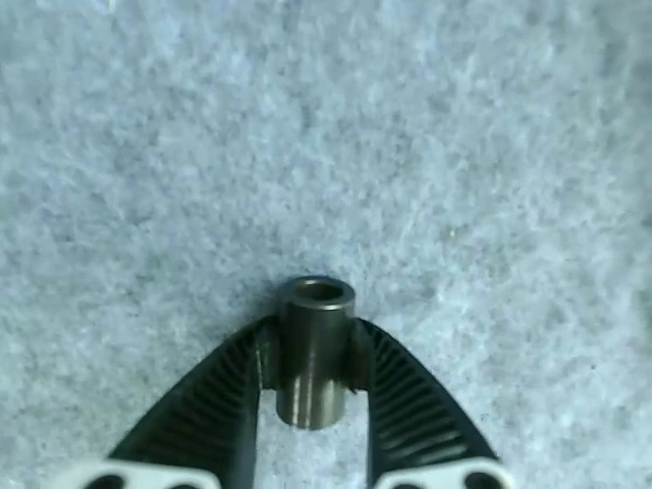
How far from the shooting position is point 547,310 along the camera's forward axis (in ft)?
0.386

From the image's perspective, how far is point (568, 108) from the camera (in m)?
0.101

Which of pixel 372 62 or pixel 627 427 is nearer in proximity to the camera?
pixel 372 62

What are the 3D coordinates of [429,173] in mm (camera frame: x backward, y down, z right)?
(-105, -16, 21)

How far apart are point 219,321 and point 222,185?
3.6 cm

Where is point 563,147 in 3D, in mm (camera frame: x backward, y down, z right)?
(-104, -22, 51)

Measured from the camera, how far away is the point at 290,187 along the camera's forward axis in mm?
107

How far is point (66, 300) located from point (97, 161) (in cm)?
3.7

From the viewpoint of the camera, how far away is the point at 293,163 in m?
0.105

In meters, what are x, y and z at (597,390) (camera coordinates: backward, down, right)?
(-0.126, 0.040, 0.071)

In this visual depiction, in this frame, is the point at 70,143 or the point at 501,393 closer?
the point at 70,143

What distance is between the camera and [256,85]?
99 millimetres

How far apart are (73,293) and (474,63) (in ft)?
0.358

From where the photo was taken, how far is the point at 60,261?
0.112m

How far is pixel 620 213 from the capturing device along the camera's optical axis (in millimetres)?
109

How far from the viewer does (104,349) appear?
12.1cm

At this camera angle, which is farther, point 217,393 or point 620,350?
point 620,350

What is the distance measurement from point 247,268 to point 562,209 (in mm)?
77

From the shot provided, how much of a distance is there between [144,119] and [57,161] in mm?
23

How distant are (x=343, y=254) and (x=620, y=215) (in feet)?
0.218

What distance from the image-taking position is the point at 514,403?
0.128 m
